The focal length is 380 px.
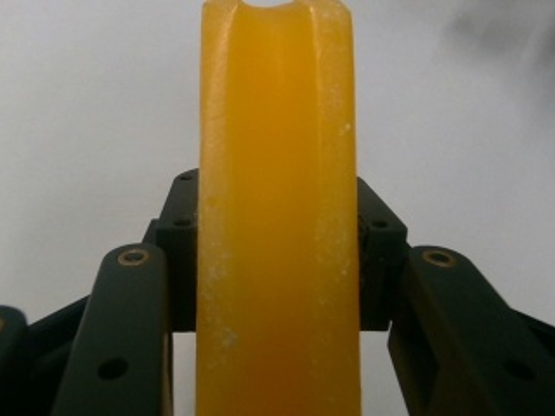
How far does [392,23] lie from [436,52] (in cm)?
3.0

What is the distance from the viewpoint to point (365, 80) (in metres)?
0.214

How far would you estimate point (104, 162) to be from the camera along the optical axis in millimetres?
182

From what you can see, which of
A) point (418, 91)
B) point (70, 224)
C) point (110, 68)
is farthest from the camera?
point (418, 91)

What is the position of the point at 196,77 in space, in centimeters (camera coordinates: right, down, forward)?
(-4.4, -7.1, 20.0)

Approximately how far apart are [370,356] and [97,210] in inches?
5.73

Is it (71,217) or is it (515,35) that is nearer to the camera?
(71,217)

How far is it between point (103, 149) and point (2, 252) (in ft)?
0.222

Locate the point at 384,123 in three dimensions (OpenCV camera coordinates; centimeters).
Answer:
(5.7, -4.5, 20.9)

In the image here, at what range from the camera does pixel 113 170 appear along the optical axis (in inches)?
7.15

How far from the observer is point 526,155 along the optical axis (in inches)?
8.58

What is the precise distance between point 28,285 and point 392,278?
0.162m

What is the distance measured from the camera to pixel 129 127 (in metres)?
0.188

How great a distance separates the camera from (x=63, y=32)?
197mm

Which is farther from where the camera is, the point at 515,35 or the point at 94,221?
the point at 515,35

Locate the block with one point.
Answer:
[276, 215]

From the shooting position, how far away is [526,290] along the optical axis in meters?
0.197

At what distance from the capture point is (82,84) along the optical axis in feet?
0.626
